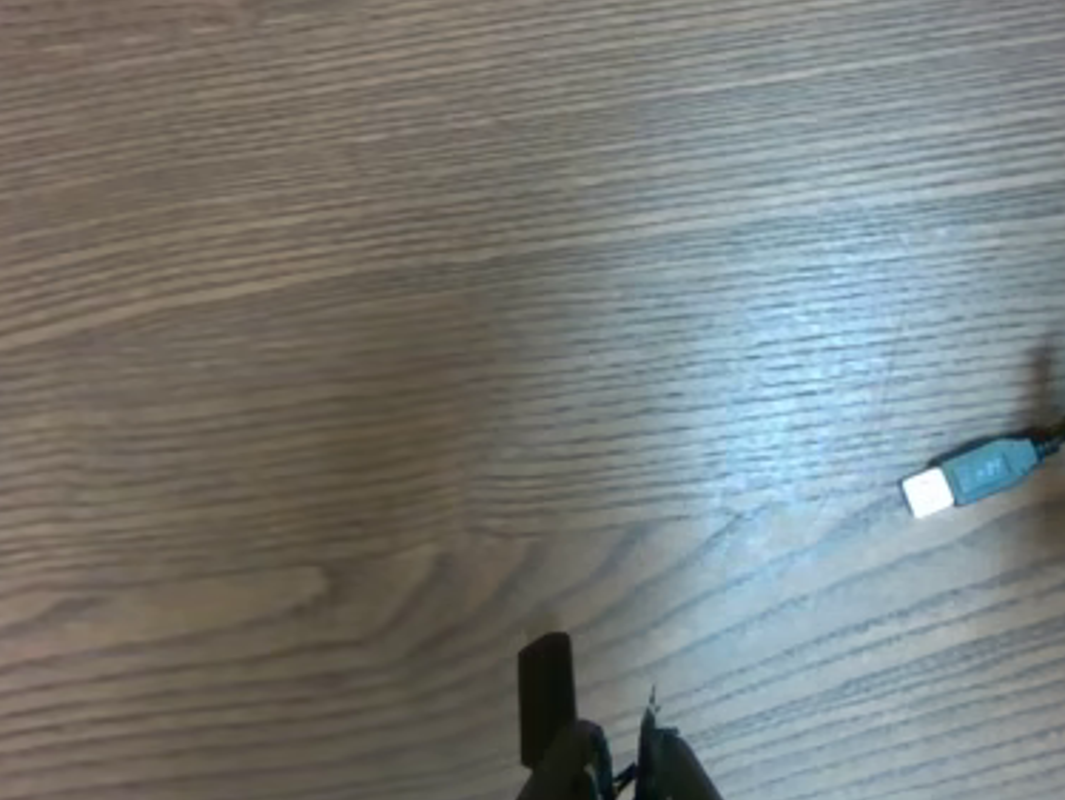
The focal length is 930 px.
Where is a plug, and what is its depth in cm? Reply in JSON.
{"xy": [980, 471], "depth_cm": 29.2}
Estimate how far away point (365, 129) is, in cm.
28.8
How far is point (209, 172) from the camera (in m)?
0.288
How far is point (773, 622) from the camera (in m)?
0.296
